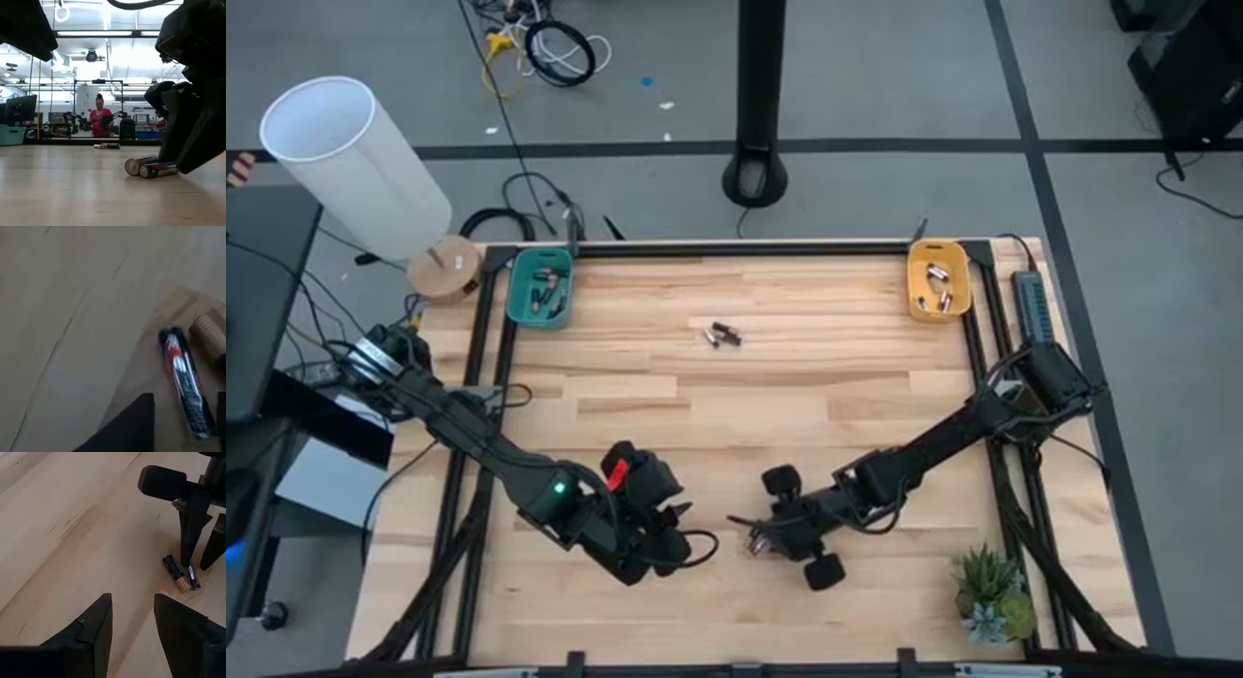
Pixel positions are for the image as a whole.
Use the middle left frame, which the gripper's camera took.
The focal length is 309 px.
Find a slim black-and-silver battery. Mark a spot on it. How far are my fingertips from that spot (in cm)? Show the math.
Where the fingertips would meet: at (182, 404), depth ~ 10.9 cm
Slim black-and-silver battery: at (185, 382), depth ~ 11.2 cm
Forward = object depth - fingertip depth = 11.2 - 10.9 = 0.3 cm
Right of the fingertips ~ 0.1 cm
Down from the fingertips ~ -0.7 cm
Distance = sqrt(forward**2 + right**2 + down**2) = sqrt(0.3**2 + 0.1**2 + (-0.7)**2) = 0.8 cm
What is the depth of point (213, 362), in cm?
11.6
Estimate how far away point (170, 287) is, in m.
0.130
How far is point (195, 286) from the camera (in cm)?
13.1
